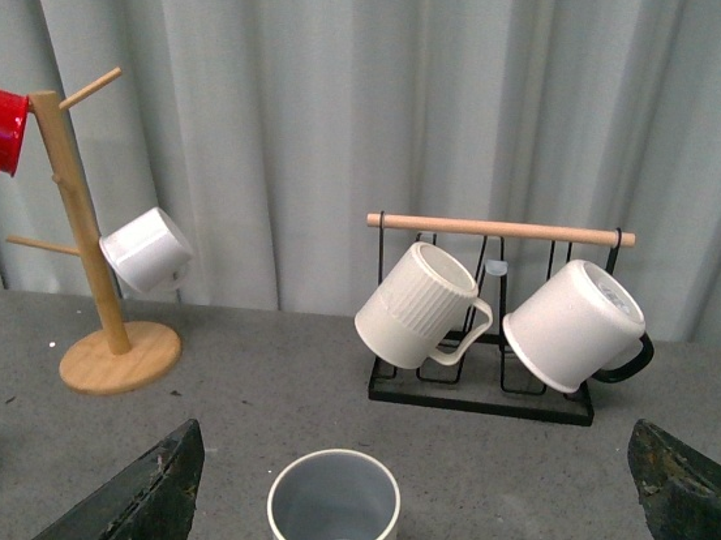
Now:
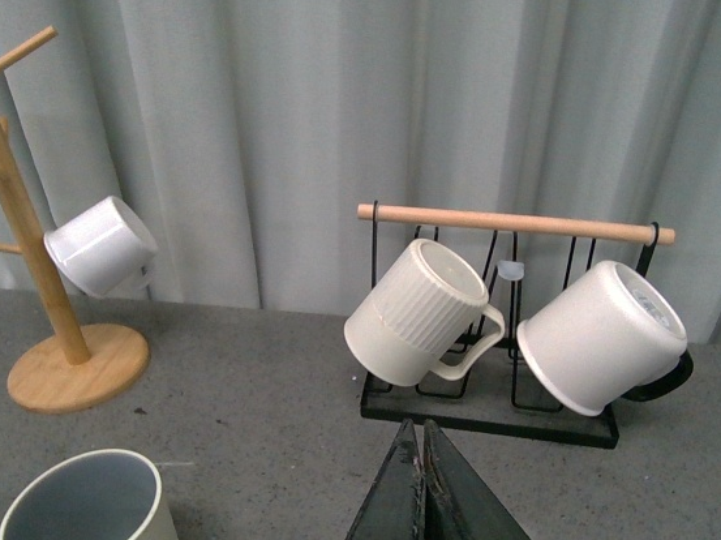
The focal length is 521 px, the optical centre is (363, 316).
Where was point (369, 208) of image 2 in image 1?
[376, 217]
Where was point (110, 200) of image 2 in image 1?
[155, 210]
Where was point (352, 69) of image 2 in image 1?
[363, 100]
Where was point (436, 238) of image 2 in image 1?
[434, 242]
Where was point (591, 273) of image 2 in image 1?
[563, 269]
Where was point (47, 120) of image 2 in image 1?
[100, 143]
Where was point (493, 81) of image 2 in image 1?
[483, 110]
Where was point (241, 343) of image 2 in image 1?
[262, 339]
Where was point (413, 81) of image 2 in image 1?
[415, 110]
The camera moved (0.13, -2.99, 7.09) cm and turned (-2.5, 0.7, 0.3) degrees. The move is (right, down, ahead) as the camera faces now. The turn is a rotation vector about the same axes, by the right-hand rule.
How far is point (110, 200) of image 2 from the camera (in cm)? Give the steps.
In image 1: (155, 210)
Lens distortion: small
Without the rotation = (155, 210) rotated by (2.5, -0.7, -0.3) degrees = (145, 187)
Disparity in x = 145 - 110 = 35 px
Pixels from centre = 145 - 363 = -218 px
Depth = (focal length * move right - pixels from centre * move ahead) / disparity = (521 * 0.13 - (-218) * 7.09) / 35 = (67.73 - (-1545.62)) / 35 = 1613.35 / 35 = 46.1 cm
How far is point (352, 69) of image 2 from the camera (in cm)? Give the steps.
In image 1: (363, 100)
Lens distortion: small
Without the rotation = (363, 100) rotated by (2.5, -0.7, -0.3) degrees = (355, 73)
Disparity in y = 73 - 69 = 4 px, too small to triangulate
Depth ≈ 45.9 cm
